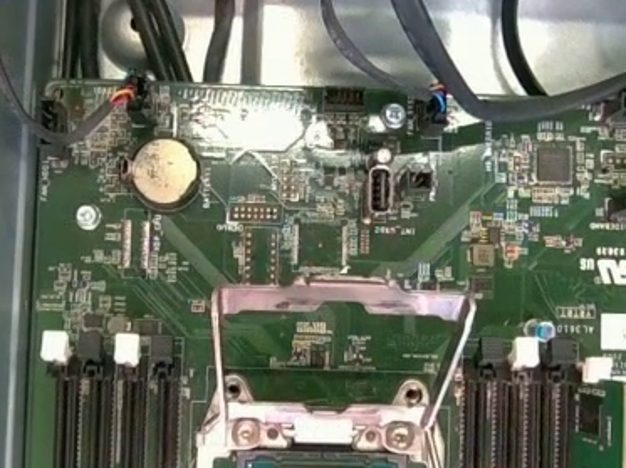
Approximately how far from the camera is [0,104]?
187 millimetres

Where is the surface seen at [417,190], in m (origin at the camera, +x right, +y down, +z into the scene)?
(0.032, -0.013, 0.208)

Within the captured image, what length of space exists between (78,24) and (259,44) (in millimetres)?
62

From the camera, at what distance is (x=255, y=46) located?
0.768 ft

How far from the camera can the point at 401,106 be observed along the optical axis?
219mm

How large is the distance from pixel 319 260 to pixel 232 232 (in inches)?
1.13

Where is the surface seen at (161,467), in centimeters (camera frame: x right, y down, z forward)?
(-4.6, 7.1, 19.4)

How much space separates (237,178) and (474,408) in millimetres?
103

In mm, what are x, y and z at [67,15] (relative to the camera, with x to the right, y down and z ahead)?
(-83, -73, 231)

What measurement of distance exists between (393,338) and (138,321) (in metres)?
0.079

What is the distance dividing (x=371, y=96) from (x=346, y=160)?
22 mm

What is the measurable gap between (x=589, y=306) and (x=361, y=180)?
83 millimetres

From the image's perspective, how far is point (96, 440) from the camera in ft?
0.633

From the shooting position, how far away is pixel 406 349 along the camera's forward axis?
207 mm

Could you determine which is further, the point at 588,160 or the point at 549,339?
the point at 588,160

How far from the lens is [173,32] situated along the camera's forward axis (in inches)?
9.08

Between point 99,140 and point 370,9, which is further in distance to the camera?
point 370,9

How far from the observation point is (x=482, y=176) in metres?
0.218

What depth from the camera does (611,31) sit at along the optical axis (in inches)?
9.54

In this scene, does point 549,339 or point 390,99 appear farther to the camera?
point 390,99

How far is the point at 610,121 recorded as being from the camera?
0.223 meters
